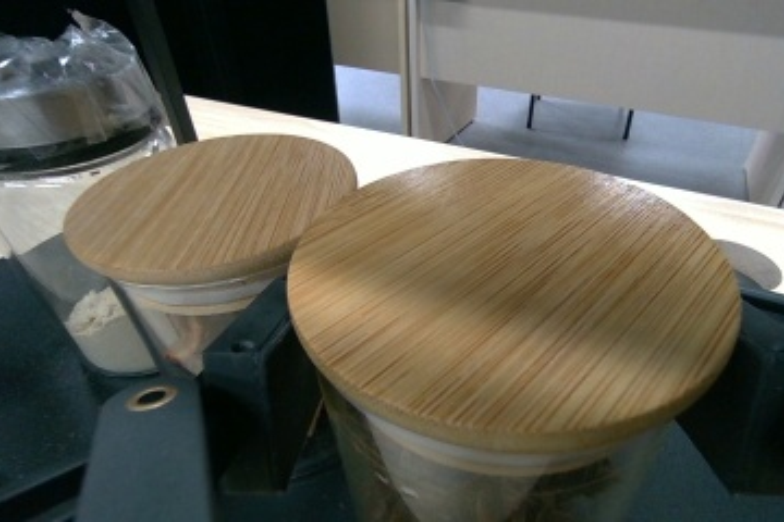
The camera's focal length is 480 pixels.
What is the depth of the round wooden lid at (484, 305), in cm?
6.0
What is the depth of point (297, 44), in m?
1.338
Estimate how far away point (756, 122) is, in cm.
129.3
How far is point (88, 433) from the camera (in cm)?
16.1
